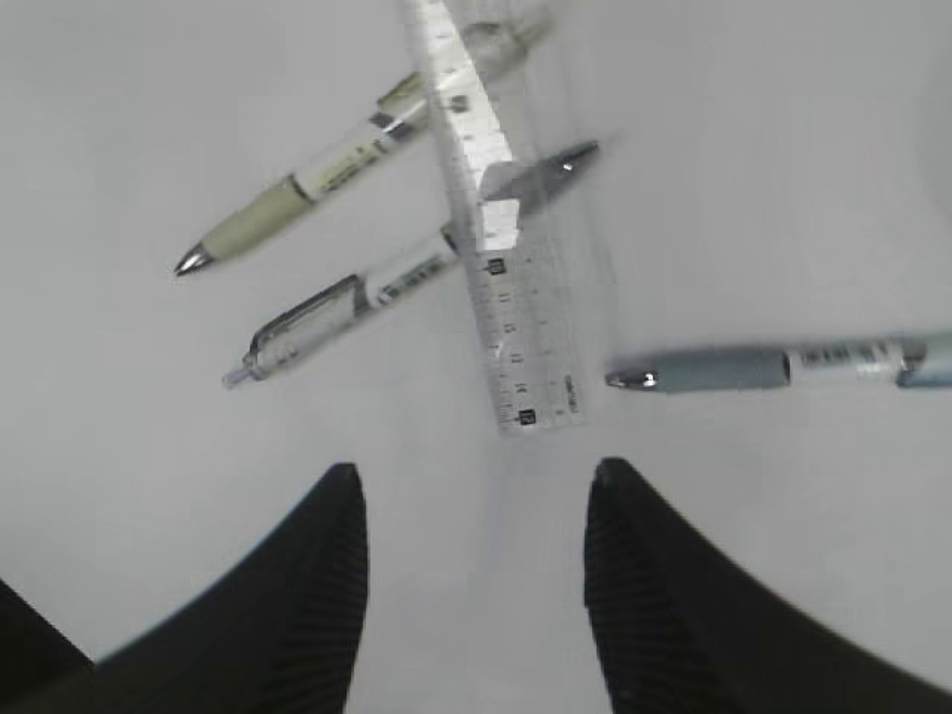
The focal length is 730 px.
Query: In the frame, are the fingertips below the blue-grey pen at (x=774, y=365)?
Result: Yes.
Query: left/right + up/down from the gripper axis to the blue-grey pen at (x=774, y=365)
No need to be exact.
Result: The sideways and vertical offset from the gripper's axis to the blue-grey pen at (x=774, y=365) is 10 cm to the right and 3 cm down.
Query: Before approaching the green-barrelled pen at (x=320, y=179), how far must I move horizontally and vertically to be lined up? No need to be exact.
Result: To point right at the green-barrelled pen at (x=320, y=179), I need to shift 5 cm to the left and 2 cm up.
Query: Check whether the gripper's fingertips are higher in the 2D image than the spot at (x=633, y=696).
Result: Yes.
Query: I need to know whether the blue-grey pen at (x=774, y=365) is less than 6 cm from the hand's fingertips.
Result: No
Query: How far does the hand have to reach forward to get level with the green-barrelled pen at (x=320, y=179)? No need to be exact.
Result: Along the gripper's pointing direction, the green-barrelled pen at (x=320, y=179) lies ahead of the fingertips by 13 cm.
